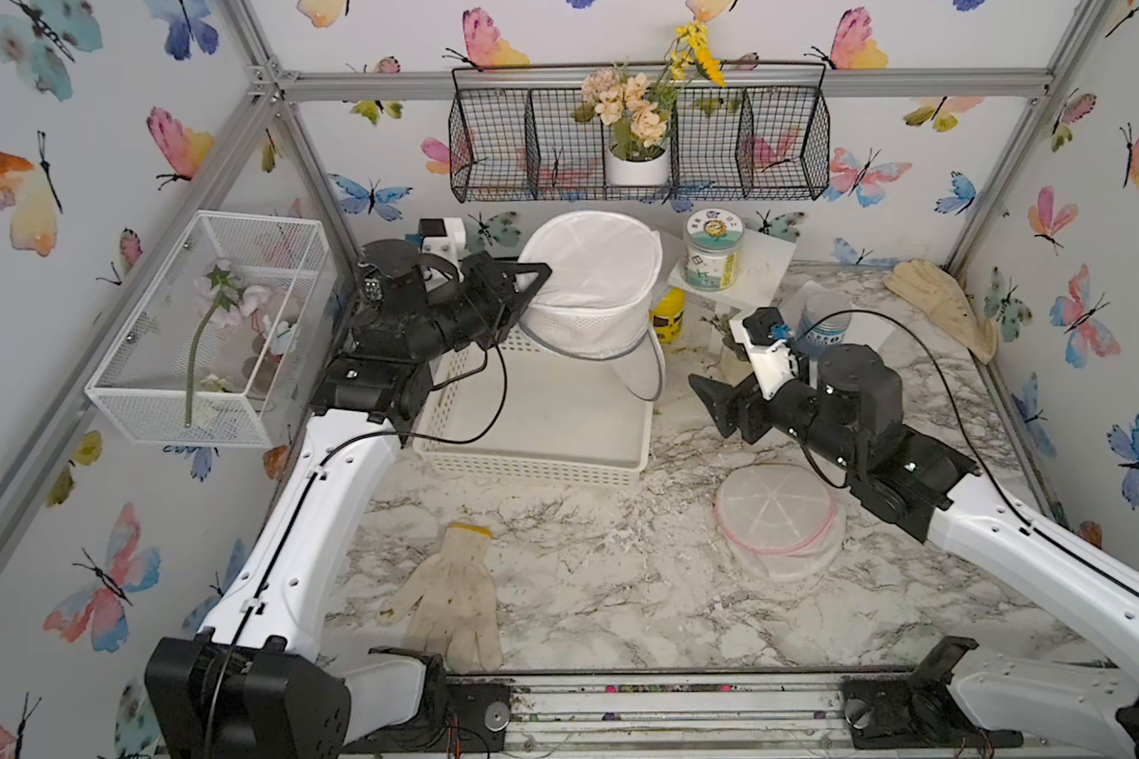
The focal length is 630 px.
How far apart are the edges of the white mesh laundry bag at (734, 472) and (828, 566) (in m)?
0.179
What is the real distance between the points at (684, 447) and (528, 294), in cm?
44.2
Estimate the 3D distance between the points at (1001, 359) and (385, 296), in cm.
108.2
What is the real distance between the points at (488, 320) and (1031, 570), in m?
0.515
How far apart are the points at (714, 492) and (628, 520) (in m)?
0.135
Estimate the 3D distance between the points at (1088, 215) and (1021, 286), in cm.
18.0
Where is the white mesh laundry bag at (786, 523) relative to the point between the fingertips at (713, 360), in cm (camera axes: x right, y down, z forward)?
11.4, 22.5, 10.6
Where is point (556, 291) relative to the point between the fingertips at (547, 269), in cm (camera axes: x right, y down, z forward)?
1.1, 2.6, -1.0
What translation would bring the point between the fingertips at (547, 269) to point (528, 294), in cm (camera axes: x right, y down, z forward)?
-1.4, 3.1, -4.6
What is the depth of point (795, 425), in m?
0.631
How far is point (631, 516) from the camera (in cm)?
91.8
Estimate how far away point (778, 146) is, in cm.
101.9
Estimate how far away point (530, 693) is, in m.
0.776
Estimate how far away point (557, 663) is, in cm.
79.5
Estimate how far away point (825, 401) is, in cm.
57.2
